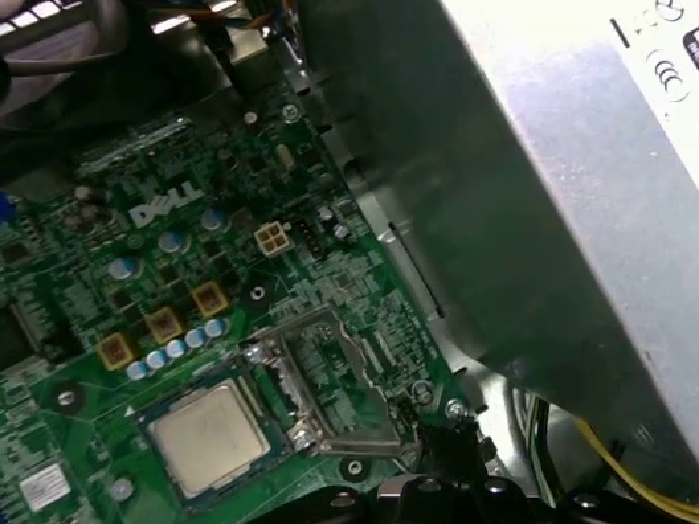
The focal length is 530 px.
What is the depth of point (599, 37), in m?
0.07
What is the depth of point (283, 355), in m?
0.20
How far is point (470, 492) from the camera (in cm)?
10.8
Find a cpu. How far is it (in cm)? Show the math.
Location: (215, 436)
Endpoints: (165, 463), (251, 414)
Size in the image = √((251 - 165)² + (463 - 414)²) = 99 px
Physical size ≈ 3.4 cm
Depth = focal length · physical size / size in the image = 530 · 3.4 / 99 = 18.2 cm
